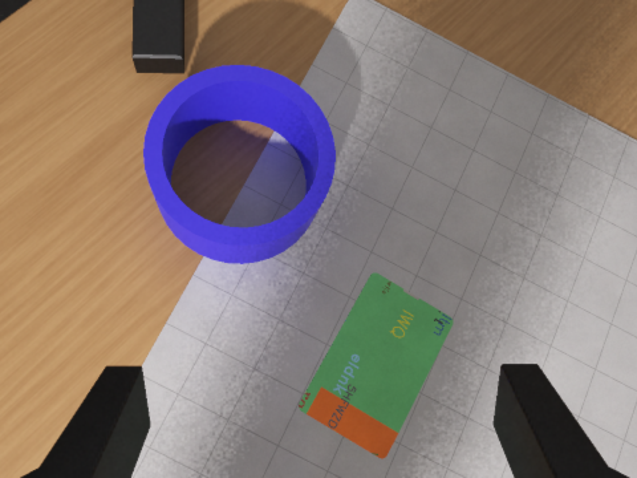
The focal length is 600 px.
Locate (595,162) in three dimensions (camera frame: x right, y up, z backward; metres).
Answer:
(0.172, 0.047, -0.375)

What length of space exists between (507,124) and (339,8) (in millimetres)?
127

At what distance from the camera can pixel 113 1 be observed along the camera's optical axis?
1.155ft

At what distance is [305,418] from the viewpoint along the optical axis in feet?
1.032

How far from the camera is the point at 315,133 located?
29.9cm

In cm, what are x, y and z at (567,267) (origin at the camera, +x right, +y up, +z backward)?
(14.7, -1.7, -35.6)

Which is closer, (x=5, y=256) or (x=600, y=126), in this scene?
(x=5, y=256)

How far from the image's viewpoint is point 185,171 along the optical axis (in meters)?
0.336

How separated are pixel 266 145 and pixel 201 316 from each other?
10.5 cm

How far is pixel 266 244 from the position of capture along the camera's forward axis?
0.289m

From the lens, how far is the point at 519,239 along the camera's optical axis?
1.167 feet

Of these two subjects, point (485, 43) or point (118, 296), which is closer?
point (118, 296)

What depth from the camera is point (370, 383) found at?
32.3cm

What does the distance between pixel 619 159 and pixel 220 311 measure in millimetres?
263

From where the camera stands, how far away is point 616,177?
0.375m

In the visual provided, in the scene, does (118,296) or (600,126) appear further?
(600,126)

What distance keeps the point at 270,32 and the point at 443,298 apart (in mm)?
190
